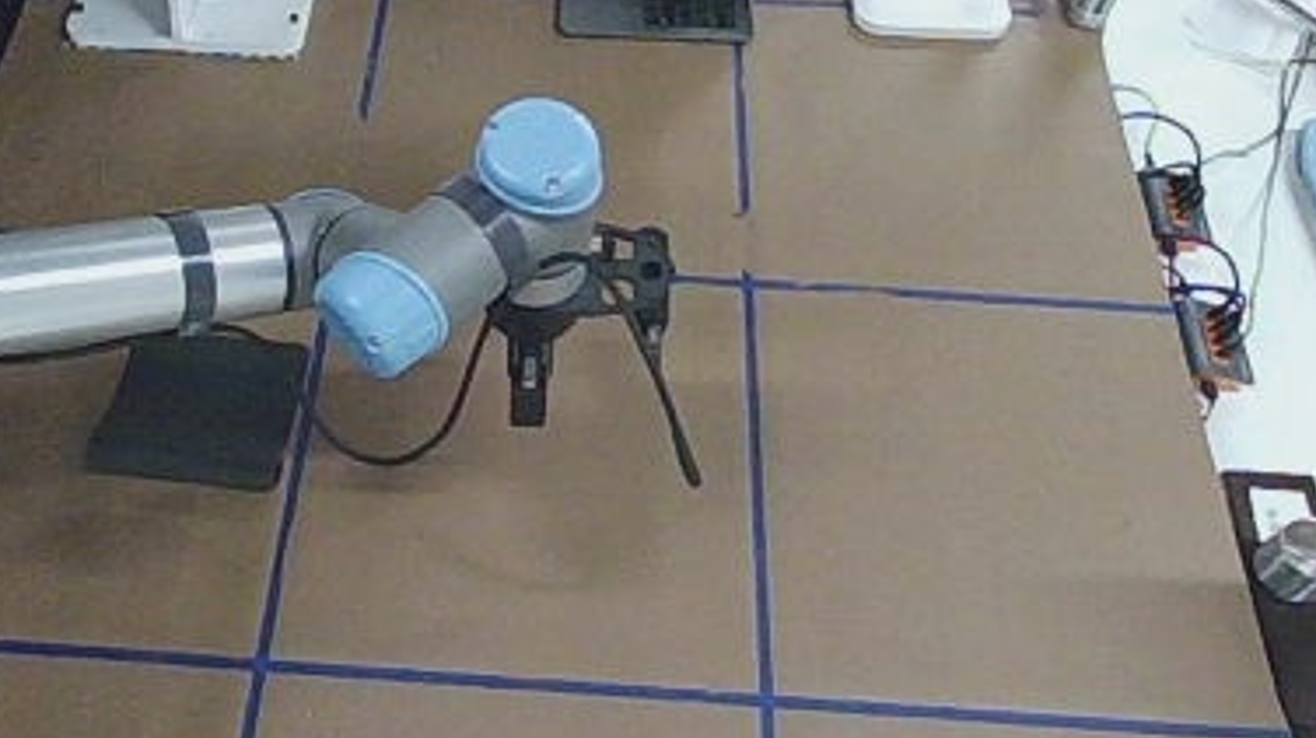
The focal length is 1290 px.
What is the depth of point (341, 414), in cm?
115.5
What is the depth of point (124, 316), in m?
0.804
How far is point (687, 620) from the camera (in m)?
1.045
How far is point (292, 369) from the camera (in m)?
1.183
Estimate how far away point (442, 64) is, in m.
1.404
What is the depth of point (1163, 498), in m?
1.108
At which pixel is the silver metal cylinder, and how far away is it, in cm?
(1307, 561), 108.3 cm
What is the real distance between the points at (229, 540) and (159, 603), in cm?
7.5
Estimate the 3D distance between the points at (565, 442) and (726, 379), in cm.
16.4
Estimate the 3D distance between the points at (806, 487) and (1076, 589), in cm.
22.8
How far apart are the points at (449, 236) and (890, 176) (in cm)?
69.9
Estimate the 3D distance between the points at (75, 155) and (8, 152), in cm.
6.9
